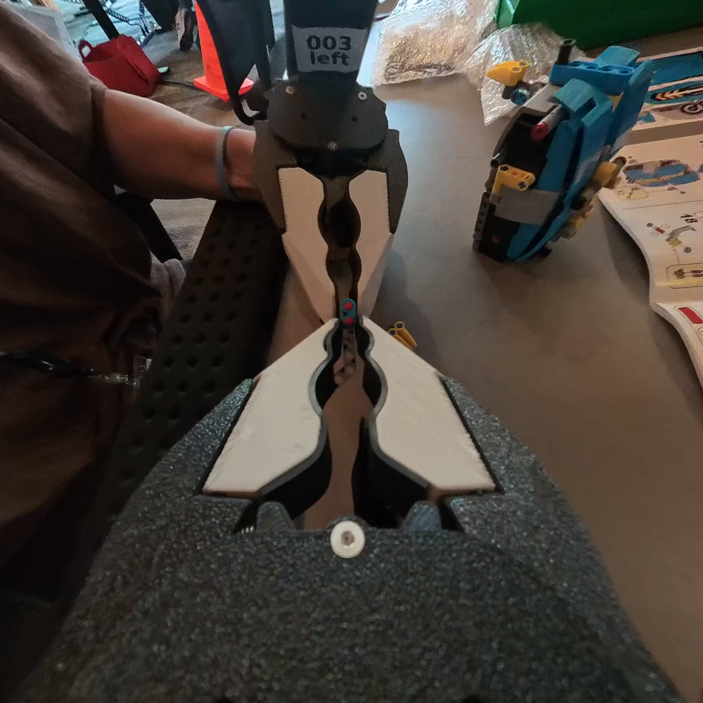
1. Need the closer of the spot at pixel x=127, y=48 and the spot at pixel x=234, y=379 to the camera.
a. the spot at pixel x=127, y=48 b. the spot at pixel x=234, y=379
b. the spot at pixel x=234, y=379
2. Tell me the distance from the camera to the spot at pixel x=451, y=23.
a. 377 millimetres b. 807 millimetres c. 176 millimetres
a. 377 millimetres
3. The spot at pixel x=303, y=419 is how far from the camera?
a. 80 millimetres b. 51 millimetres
a. 80 millimetres
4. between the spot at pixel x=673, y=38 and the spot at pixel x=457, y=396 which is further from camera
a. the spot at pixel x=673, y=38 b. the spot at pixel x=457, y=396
a. the spot at pixel x=673, y=38
